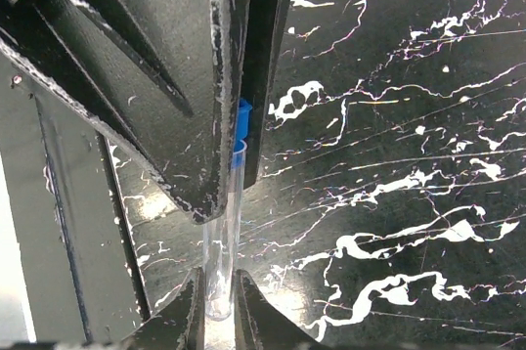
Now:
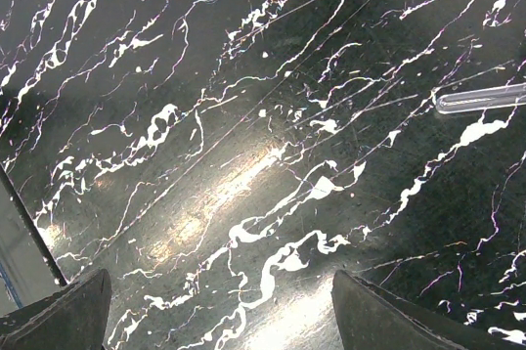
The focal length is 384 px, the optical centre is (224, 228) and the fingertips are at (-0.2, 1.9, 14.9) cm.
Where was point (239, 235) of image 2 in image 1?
[347, 246]
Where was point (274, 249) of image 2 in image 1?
[382, 275]
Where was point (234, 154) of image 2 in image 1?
[371, 161]
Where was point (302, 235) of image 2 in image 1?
[419, 271]
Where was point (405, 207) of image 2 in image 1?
out of view
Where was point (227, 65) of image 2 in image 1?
[398, 64]
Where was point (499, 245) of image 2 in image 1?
out of view
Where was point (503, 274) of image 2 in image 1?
out of view
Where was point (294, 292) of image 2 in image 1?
[388, 325]
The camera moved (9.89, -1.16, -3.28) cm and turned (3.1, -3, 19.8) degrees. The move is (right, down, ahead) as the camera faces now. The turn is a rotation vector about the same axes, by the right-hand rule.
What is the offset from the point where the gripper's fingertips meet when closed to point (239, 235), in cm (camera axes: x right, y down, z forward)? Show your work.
In image 1: (347, 246)
Lens distortion: small
Without the rotation = (347, 246) rotated by (-3.1, 3, -19.8) degrees = (372, 220)
Disparity in x = 372 − 239 = 133 px
Pixels from centre = 372 − 224 = 148 px
Depth = (focal length × move right − pixels from centre × move ahead) / disparity = (384 × 9.89 − 148 × (-3.28)) / 133 = (3797.76 − (-485.44)) / 133 = 4283.2 / 133 = 32.2 cm
Right of the camera = (x − centre x) × depth / focal length = (239 − 224) × 32.2 / 384 = 1.3 cm
Down from the camera = (y − centre y) × depth / focal length = (235 − 228) × 32.2 / 384 = 0.6 cm
Offset = (right, down, depth) − fingertips = (1.3, 0.6, 32.2) − (-0.2, 1.9, 14.9) = (1.5, -1.3, 17.3) cm
Between the fingers? no
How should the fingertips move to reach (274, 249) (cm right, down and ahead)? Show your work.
In image 1: (382, 275)
Lens distortion: small
Without the rotation = (382, 275) rotated by (-3.1, 3, -19.8) degrees = (417, 236)
Disparity in x = 417 − 274 = 143 px
Pixels from centre = 417 − 224 = 193 px
Depth = (focal length × move right − pixels from centre × move ahead) / disparity = (384 × 9.89 − 193 × (-3.28)) / 143 = (3797.76 − (-633.04)) / 143 = 4430.8 / 143 = 31.0 cm
Right of the camera = (x − centre x) × depth / focal length = (274 − 224) × 31.0 / 384 = 4.0 cm
Down from the camera = (y − centre y) × depth / focal length = (249 − 228) × 31.0 / 384 = 1.7 cm
Offset = (right, down, depth) − fingertips = (4.0, 1.7, 31.0) − (-0.2, 1.9, 14.9) = (4.2, -0.2, 16.1) cm
Between the fingers? no
